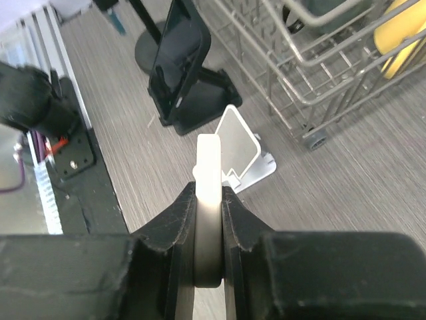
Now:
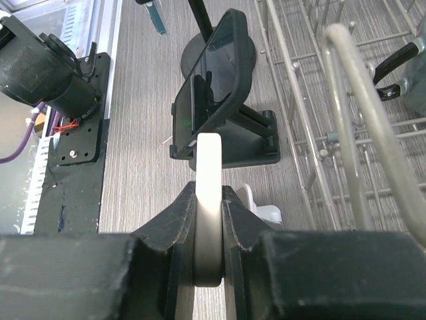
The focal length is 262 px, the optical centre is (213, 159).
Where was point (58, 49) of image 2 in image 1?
[38, 75]
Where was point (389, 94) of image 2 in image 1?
[297, 27]
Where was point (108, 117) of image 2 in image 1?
[90, 125]
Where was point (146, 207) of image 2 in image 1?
[155, 178]
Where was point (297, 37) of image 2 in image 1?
[219, 12]
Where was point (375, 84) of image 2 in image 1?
[285, 22]
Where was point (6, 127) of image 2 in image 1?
out of view
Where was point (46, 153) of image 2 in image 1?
[46, 176]
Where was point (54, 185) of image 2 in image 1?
[67, 197]
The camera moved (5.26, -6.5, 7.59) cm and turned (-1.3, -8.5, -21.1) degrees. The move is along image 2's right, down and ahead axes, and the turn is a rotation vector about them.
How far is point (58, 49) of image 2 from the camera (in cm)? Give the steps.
Same point in image 1: (38, 75)
Lens distortion: small
With the camera's turn undone = (38, 75) rotated by (1.3, 8.5, 21.1) degrees = (126, 28)
Shift in x = 126 - 58 = 68 px
Pixels from centre = 126 - 213 = -87 px
Depth = (focal length · move right - pixels from centre · move ahead) / shift = (262 · 5.26 - (-87) · 7.59) / 68 = (1378.12 - (-660.33)) / 68 = 2038.45 / 68 = 30.0 cm
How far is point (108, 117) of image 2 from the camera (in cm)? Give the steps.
Same point in image 1: (90, 125)
Lens distortion: small
With the camera's turn undone = (90, 125) rotated by (1.3, 8.5, 21.1) degrees = (154, 88)
Shift in x = 154 - 108 = 46 px
Pixels from centre = 154 - 213 = -59 px
Depth = (focal length · move right - pixels from centre · move ahead) / shift = (262 · 5.26 - (-59) · 7.59) / 46 = (1378.12 - (-447.81)) / 46 = 1825.93 / 46 = 39.7 cm
